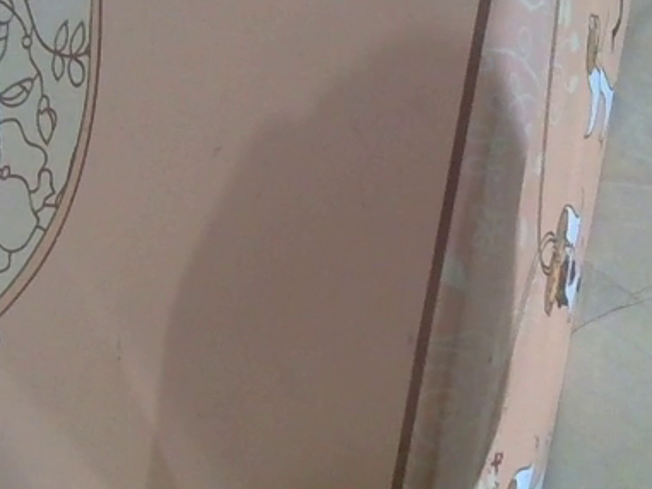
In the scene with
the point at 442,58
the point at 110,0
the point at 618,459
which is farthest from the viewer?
the point at 618,459

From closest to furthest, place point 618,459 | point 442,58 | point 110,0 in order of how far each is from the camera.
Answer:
1. point 442,58
2. point 110,0
3. point 618,459

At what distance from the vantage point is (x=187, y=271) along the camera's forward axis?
9.8cm

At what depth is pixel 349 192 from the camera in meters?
0.086

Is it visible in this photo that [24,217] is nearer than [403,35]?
No

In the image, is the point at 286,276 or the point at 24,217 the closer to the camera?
the point at 286,276

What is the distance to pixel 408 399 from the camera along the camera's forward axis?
0.258ft

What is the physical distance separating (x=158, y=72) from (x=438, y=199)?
5.0 centimetres

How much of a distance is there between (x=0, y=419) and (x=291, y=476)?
0.060m

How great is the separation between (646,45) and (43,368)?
0.141 meters

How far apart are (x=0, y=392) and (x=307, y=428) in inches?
2.45

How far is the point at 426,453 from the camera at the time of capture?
0.256ft

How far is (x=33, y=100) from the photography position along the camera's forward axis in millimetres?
120

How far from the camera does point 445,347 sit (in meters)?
0.079

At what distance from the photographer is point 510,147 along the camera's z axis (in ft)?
0.273

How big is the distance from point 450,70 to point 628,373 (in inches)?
3.76

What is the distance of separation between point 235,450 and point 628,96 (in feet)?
0.390

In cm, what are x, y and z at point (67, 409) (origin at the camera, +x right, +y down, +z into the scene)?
(-4.1, 2.6, 10.9)

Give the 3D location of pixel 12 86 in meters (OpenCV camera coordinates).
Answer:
(-0.053, -0.027, 0.123)

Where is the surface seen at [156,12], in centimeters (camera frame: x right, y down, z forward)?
(-2.5, -3.4, 10.7)

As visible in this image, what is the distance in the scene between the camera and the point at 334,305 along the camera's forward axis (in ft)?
0.279

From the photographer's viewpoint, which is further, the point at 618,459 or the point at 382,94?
the point at 618,459

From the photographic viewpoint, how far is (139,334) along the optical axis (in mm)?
102
